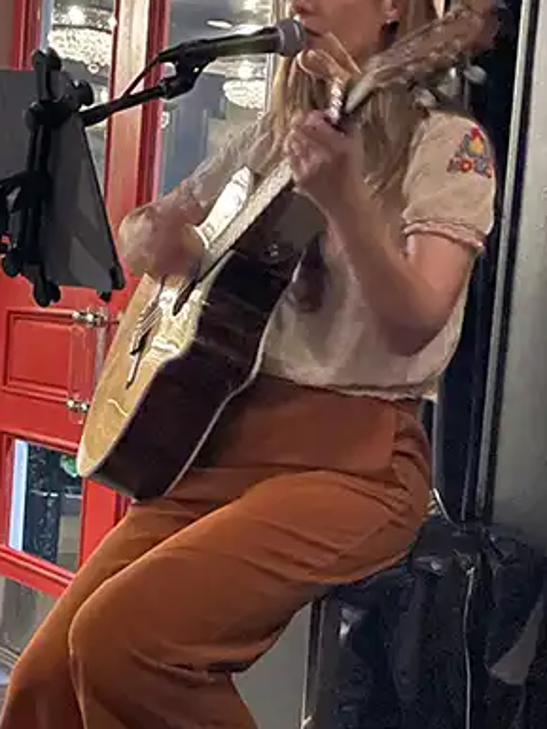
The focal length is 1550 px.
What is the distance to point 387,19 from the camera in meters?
1.93

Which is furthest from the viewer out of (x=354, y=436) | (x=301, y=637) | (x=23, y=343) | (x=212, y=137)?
(x=23, y=343)

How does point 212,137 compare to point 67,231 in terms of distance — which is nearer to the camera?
point 67,231

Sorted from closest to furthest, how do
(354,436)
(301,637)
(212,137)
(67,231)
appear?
(67,231), (354,436), (301,637), (212,137)

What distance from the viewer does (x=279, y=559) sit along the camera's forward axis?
1.83 metres

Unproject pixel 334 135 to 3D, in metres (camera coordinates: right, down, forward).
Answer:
(0.06, -0.24, 1.65)

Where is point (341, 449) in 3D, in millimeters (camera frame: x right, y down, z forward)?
(84, 105, 1906)

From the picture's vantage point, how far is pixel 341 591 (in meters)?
1.98

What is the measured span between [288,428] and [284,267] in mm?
225

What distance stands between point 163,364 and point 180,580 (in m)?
0.26

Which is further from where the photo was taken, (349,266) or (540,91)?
(540,91)

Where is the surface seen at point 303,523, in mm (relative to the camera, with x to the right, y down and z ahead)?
(36, 190, 1849)

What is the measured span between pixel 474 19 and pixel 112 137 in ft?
7.56

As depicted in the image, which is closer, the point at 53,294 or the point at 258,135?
the point at 53,294

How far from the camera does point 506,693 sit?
6.59 ft

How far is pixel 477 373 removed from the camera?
2.27 m

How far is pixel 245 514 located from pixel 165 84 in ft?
1.70

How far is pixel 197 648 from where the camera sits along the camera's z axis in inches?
71.2

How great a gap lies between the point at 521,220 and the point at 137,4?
76.9 inches

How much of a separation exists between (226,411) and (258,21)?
185cm

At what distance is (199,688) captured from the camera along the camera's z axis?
1826 mm

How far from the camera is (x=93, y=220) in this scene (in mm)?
1570

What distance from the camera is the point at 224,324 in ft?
5.98
